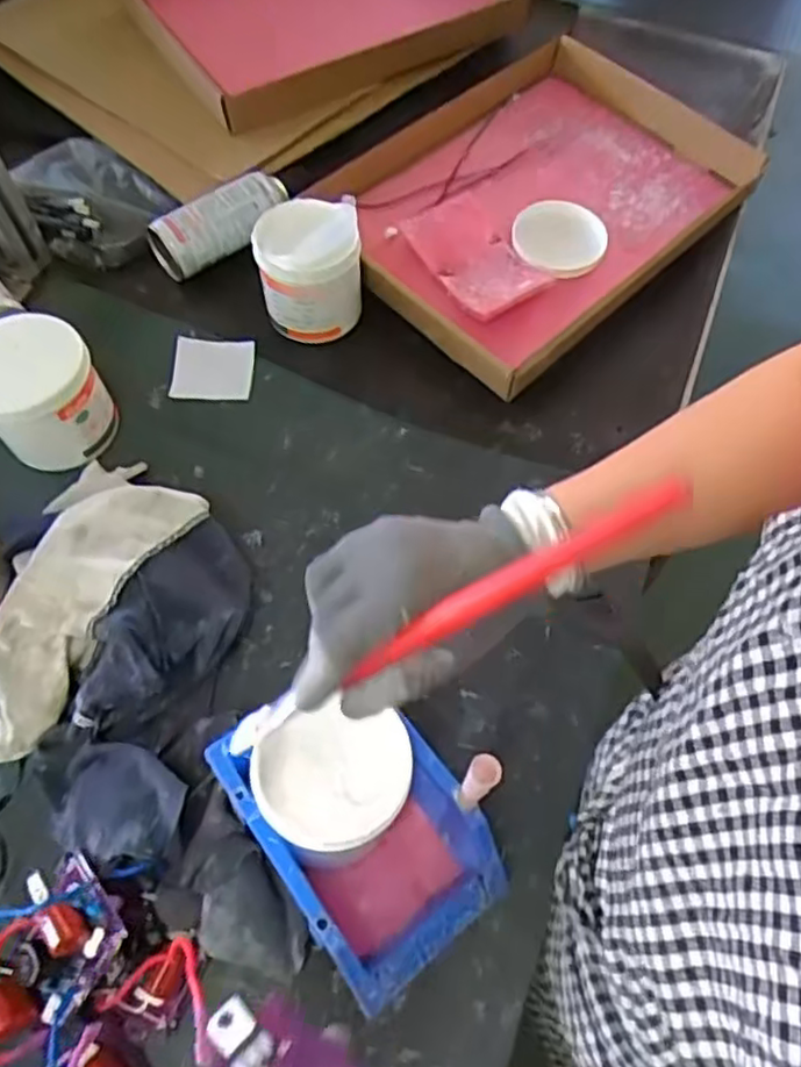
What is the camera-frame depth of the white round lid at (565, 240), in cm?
79.6
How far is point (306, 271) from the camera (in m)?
0.688
